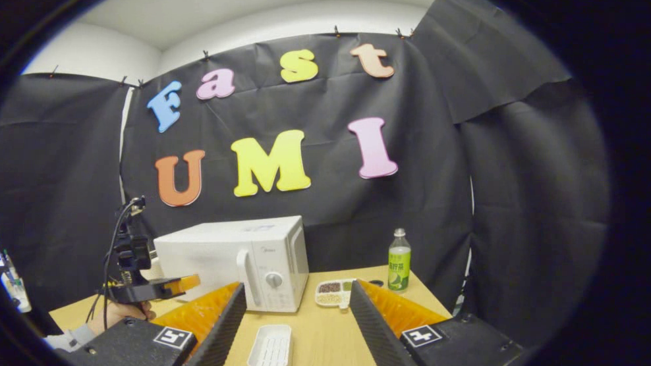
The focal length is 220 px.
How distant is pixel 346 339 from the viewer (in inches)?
12.93

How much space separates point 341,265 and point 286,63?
3.841 feet

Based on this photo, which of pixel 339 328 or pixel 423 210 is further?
pixel 423 210

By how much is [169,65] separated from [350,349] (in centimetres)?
208.0

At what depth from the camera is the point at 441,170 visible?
0.83m

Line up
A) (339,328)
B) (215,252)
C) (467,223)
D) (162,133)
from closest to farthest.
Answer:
(339,328) < (215,252) < (467,223) < (162,133)

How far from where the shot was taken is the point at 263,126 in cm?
92.7

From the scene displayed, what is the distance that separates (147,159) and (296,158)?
87.3 cm

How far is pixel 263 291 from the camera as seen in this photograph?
443 mm

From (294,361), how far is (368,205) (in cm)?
69.7

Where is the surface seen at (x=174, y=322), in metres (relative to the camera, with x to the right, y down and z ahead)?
(-0.073, 0.080, 0.062)

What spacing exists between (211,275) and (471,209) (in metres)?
1.04

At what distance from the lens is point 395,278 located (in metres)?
0.51

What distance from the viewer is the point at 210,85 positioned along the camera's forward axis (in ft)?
3.04

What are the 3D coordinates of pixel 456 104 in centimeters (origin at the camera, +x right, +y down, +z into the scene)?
(61.4, -41.3, 77.1)

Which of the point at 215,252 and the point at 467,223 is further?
the point at 467,223

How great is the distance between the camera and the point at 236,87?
3.068ft

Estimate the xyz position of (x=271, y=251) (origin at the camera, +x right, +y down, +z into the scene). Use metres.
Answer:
(-0.121, 0.181, 0.451)

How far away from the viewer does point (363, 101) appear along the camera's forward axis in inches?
35.69

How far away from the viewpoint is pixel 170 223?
0.86 meters

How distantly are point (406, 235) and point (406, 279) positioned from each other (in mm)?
348

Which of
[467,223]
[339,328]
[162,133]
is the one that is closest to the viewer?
[339,328]
